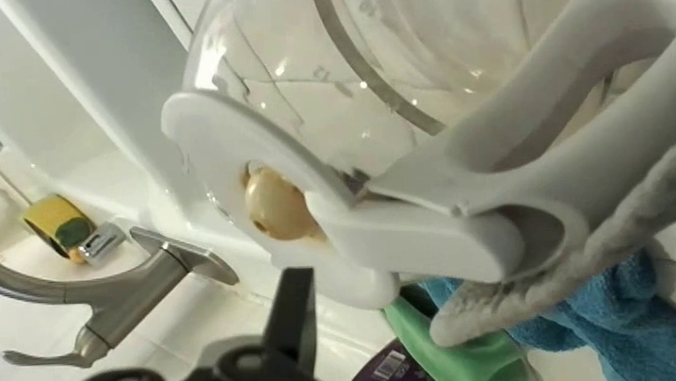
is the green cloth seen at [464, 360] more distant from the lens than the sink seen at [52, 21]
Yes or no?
no
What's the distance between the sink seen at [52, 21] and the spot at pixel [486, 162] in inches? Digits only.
30
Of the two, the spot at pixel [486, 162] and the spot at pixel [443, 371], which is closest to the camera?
spot at pixel [486, 162]
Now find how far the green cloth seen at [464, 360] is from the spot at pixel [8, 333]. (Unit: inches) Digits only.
34
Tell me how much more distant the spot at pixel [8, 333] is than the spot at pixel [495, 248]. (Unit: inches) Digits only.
37
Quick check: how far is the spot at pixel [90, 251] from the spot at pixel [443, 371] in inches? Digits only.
27
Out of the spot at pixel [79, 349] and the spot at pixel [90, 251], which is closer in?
spot at pixel [79, 349]
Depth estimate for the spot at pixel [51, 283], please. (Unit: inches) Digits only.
32
